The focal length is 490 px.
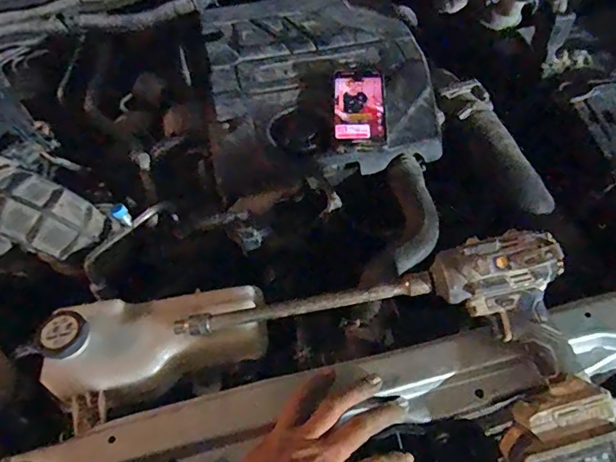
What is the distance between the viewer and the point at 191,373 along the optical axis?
0.536 metres

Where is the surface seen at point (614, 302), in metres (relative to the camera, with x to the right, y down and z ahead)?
(0.339, 0.078, 0.515)

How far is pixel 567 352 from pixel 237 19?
0.719 metres

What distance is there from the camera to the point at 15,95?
0.776m

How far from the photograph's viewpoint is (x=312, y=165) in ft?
2.172

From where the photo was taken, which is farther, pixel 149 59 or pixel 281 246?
pixel 149 59

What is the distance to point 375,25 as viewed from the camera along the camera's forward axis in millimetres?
811

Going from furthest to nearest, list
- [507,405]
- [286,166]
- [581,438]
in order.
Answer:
[286,166], [507,405], [581,438]

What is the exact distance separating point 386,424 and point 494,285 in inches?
6.71

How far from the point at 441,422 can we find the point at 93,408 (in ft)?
1.160

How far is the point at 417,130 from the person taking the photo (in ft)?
2.208

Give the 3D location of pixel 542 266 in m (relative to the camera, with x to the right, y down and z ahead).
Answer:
(0.229, 0.035, 0.460)

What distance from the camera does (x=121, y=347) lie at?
1.718ft

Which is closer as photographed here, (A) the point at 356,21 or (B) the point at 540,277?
(B) the point at 540,277

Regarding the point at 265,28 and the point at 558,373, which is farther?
the point at 265,28

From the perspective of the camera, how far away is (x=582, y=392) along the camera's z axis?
0.440 metres

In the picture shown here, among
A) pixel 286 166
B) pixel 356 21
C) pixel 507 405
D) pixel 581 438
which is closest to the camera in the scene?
pixel 581 438

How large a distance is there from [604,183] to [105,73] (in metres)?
0.830

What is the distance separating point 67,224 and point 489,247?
49.4 cm

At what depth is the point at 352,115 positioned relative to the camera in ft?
2.229

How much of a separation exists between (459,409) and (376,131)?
1.204 feet

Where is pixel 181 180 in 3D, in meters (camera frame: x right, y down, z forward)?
(-0.181, -0.073, 0.715)

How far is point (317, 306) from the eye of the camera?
1.656ft
